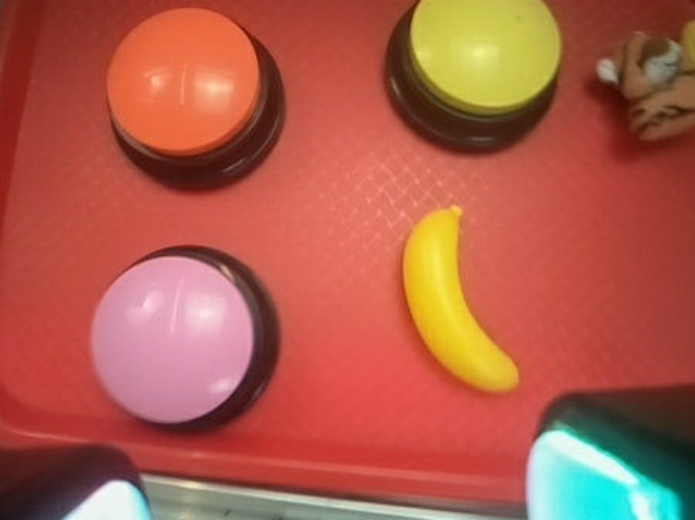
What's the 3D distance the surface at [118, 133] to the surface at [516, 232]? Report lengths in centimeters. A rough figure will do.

19 cm

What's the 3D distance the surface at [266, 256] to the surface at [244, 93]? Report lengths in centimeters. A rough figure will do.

7 cm

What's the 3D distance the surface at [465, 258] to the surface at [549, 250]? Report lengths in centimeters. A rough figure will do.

4 cm

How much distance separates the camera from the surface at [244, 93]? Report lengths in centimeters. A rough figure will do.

22 cm

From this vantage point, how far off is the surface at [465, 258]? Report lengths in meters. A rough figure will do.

0.25 m

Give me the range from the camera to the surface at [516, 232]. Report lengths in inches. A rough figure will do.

10 in

